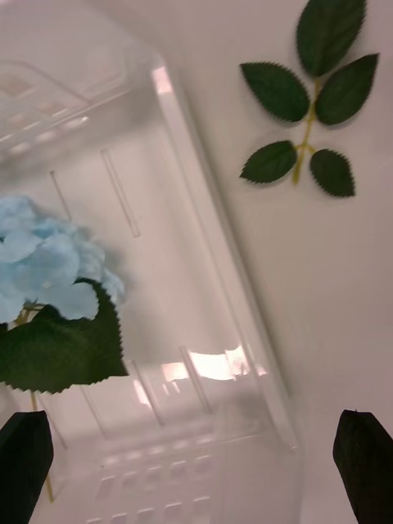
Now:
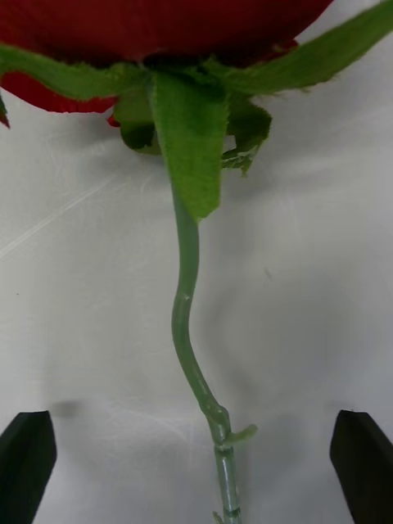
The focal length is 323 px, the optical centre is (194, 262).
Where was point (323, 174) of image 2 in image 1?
out of view
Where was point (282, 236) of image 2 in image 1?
out of view
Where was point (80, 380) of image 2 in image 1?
out of view
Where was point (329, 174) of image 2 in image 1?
out of view
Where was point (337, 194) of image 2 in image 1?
out of view
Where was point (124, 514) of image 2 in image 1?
out of view
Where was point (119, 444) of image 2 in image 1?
out of view
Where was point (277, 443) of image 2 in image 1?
out of view
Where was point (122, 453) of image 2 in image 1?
out of view
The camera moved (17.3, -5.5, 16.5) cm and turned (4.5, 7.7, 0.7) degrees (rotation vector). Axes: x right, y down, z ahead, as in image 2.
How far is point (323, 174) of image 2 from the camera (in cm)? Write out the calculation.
In image 1: out of view, so can't triangulate
Depth by eye ≈ 10.4 cm
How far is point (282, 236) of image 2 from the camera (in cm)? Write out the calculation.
In image 1: out of view, so can't triangulate
Depth by eye ≈ 10.6 cm
